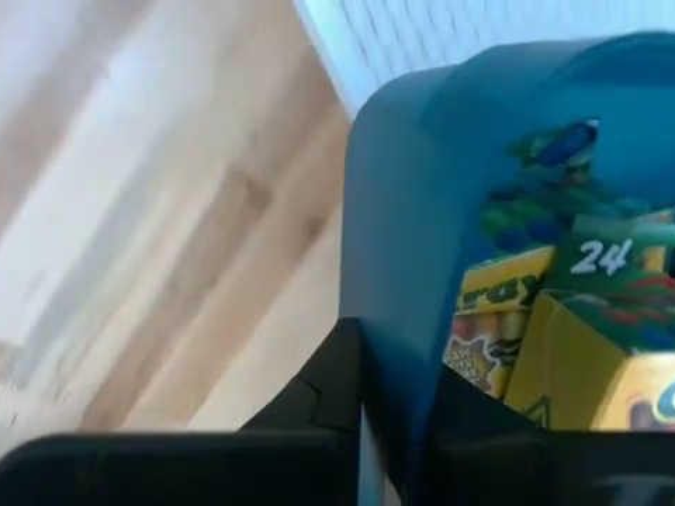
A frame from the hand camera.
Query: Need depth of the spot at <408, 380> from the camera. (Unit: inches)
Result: 2.8
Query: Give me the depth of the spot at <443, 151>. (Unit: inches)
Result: 2.9
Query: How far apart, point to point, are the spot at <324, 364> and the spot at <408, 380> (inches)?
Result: 0.6
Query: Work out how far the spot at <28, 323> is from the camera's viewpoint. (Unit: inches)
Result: 11.7
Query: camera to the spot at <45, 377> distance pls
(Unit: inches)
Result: 12.3
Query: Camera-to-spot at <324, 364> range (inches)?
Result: 3.1
